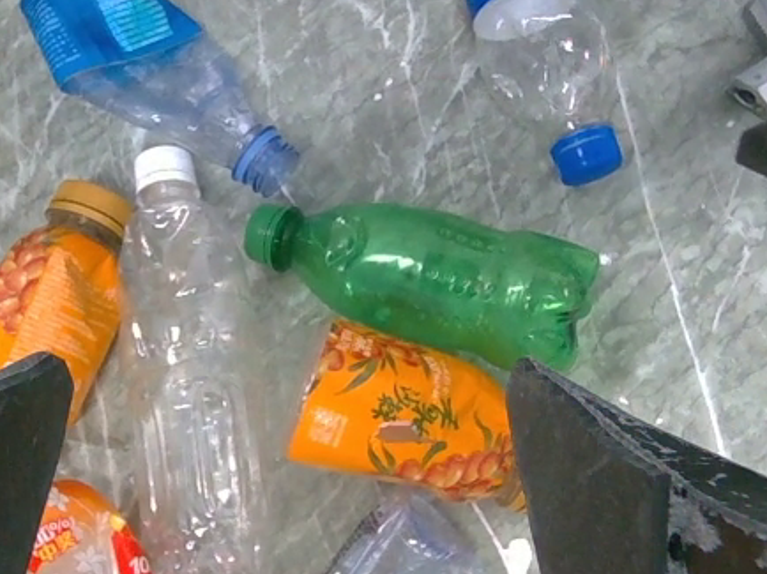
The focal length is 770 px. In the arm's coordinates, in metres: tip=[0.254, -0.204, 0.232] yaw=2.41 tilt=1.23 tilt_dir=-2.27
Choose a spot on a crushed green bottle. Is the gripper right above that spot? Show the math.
Crushed green bottle: at (456, 285)
Where the gripper would land: (339, 463)
Offset right in the picture ~ 0.049 m
Offset up in the picture ~ 0.073 m
Picture right, in the arm's axes = (cos(yaw), sin(yaw)) = (cos(2.41), sin(2.41)) = (-0.744, 0.668)
Picture up, in the arm's axes = (-sin(yaw), cos(yaw)) = (-0.668, -0.744)
Move = offset right * picture right + offset up * picture up = 0.049 * (-0.744, 0.668) + 0.073 * (-0.668, -0.744) = (-0.085, -0.022) m
New position = tip + move = (0.254, -0.204) + (-0.085, -0.022) = (0.169, -0.226) m
Distance to move = sqrt((-0.085)**2 + (-0.022)**2) = 0.088 m
Lined up (within 0.02 m)? 0.088 >= 0.02, so no
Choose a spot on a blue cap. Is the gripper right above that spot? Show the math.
Blue cap: at (585, 152)
Where the gripper would land: (339, 463)
Offset right in the picture ~ 0.113 m
Offset up in the picture ~ 0.144 m
Picture right, in the arm's axes = (cos(yaw), sin(yaw)) = (cos(2.41), sin(2.41)) = (-0.744, 0.668)
Picture up, in the arm's axes = (-sin(yaw), cos(yaw)) = (-0.668, -0.744)
Move = offset right * picture right + offset up * picture up = 0.113 * (-0.744, 0.668) + 0.144 * (-0.668, -0.744) = (-0.180, -0.032) m
New position = tip + move = (0.254, -0.204) + (-0.180, -0.032) = (0.074, -0.236) m
Distance to move = sqrt((-0.180)**2 + (-0.032)**2) = 0.183 m
Lined up (within 0.02 m)? 0.183 >= 0.02, so no
